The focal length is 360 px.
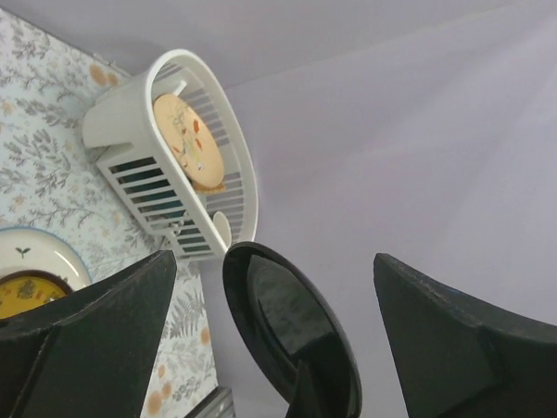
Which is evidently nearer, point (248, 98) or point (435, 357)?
point (435, 357)

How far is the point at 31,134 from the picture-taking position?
512mm

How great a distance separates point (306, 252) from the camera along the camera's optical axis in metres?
0.850

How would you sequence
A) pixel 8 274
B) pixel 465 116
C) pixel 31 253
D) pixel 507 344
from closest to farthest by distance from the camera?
1. pixel 507 344
2. pixel 8 274
3. pixel 31 253
4. pixel 465 116

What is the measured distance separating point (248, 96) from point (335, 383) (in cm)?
78.8

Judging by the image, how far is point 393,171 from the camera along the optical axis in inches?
31.39

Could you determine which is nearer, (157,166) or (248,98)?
(157,166)

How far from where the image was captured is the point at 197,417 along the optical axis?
0.748 metres

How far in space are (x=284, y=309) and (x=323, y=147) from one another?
0.625 meters

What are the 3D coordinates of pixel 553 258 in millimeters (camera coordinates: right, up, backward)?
(524, -93, -684)

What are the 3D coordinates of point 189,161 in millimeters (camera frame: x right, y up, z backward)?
(-167, 88, -683)

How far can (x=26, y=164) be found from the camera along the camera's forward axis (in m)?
0.495

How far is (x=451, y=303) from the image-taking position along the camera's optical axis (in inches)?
3.58

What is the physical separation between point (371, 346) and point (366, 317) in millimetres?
63

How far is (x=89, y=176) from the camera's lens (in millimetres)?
599

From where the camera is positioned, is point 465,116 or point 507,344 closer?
point 507,344

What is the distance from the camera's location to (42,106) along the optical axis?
53.9cm

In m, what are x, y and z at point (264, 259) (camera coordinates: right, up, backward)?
(-0.010, -0.035, -0.250)

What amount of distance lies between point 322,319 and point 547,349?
18.8cm

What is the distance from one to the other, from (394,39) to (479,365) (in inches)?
34.55

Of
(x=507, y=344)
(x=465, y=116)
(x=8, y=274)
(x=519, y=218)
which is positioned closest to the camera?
(x=507, y=344)

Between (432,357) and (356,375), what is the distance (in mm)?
132

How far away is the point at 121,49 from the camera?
2.288 ft
